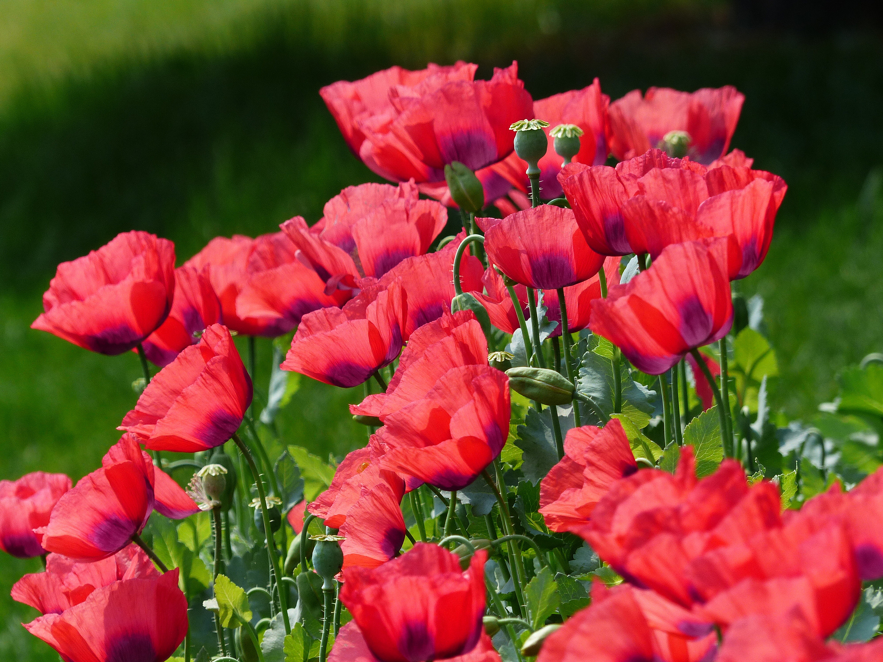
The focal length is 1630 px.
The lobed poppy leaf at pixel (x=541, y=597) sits 108.1 centimetres from the camera.
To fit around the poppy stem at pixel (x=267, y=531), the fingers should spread 0.6 centimetres.
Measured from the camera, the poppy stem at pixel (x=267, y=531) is 130.5 centimetres away.
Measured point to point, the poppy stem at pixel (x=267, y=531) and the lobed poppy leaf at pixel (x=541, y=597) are 30.5 centimetres apart.
